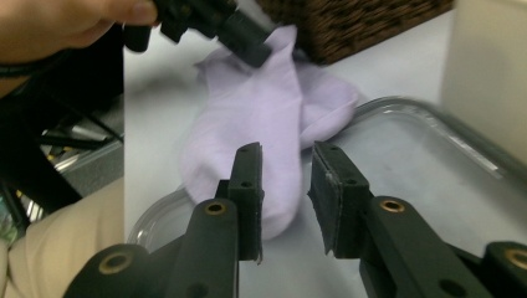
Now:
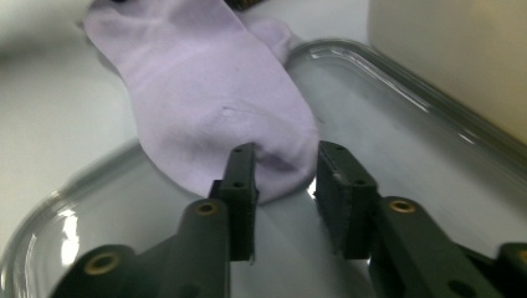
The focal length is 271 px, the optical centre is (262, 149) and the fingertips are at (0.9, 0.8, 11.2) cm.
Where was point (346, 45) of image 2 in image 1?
[417, 104]
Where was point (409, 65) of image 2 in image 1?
[478, 128]
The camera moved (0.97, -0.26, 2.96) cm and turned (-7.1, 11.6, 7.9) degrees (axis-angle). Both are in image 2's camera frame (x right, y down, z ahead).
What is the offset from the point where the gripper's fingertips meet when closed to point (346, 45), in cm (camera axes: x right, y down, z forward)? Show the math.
Same point in image 1: (417, 104)
Lens distortion: small
Without the rotation = (417, 104) rotated by (7.1, -11.6, -7.9) degrees = (345, 58)
Parallax in y = 58 - 45 = 13 px
Pixels from centre = 58 - 149 = -91 px
Depth = (focal length * move down - pixels from centre * move ahead) / parallax = (271 * (-0.26) - (-91) * 2.96) / 13 = (-70.46 - (-269.36)) / 13 = 198.9 / 13 = 15.3 cm
Right of the camera = (x - centre x) * depth / focal length = (346 - 262) * 15.3 / 271 = 4.7 cm
Down from the camera = (y - centre y) * depth / focal length = (45 - 149) * 15.3 / 271 = -5.9 cm
Offset = (right, down, depth) - fingertips = (4.7, -5.9, 15.3) - (0.9, 0.8, 11.2) = (3.8, -6.7, 4.1) cm
Between the fingers? no
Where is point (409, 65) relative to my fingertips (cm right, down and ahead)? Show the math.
Same point in image 1: (478, 128)
Lens distortion: small, but the parallax is too slight for a reliable depth
Depth by eye ~ 12.9 cm
Right of the camera = (x - centre x) * depth / focal length = (409 - 262) * 12.9 / 271 = 7.0 cm
Down from the camera = (y - centre y) * depth / focal length = (65 - 149) * 12.9 / 271 = -4.0 cm
Offset = (right, down, depth) - fingertips = (7.0, -4.0, 12.9) - (0.9, 0.8, 11.2) = (6.1, -4.8, 1.7) cm
Between the fingers? no
